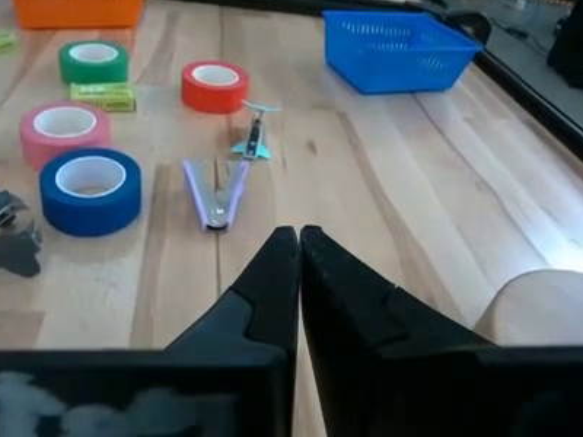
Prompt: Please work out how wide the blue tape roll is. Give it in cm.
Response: About 5.6 centimetres

